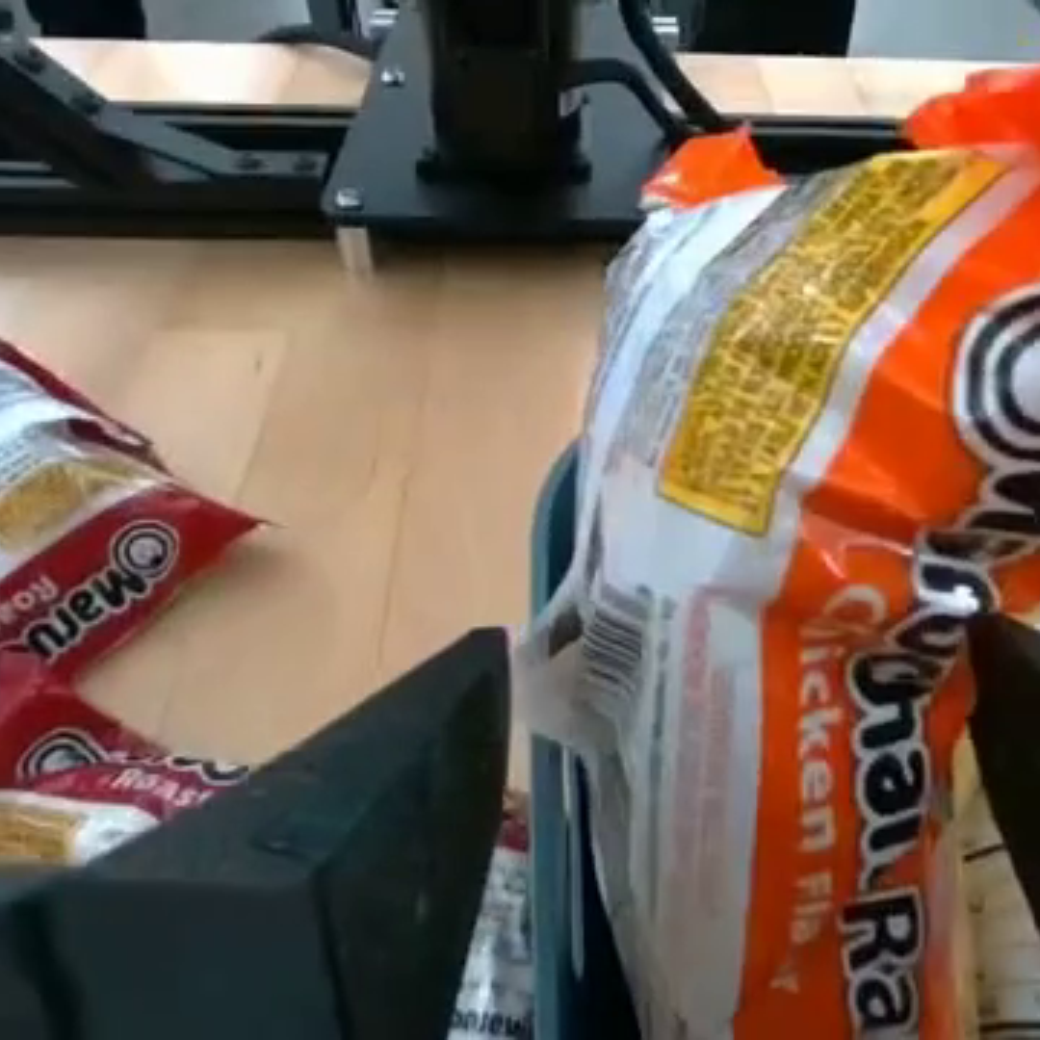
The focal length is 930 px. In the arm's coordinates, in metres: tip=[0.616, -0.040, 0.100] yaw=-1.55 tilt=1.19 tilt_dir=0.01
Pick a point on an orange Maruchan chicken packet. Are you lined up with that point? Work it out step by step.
Orange Maruchan chicken packet: at (876, 495)
Where the gripper would land if it went straight down: (733, 680)
Error right in the image ≈ 0.009 m
Error up in the image ≈ -0.007 m (as if seen from straight overhead; perspective puts the point's pixel above the landing spot)
Image right, in the arm's axes = (cos(yaw), sin(yaw)) = (cos(-1.55), sin(-1.55)) = (0.021, -1.000)
Image up, in the arm's axes = (-sin(yaw), cos(yaw)) = (1.000, 0.021)
Move = error right × image right + error up × image up = 0.009 × (0.021, -1.000) + (-0.007) × (1.000, 0.021) = (-0.007, -0.009) m
Target = tip + move = (0.616, -0.040) + (-0.007, -0.009) = (0.609, -0.049) m
Distance to move = √((-0.007)² + (-0.009)²) = 0.011 m
Lined up (within 0.02 m)? 0.011 < 0.02, so yes
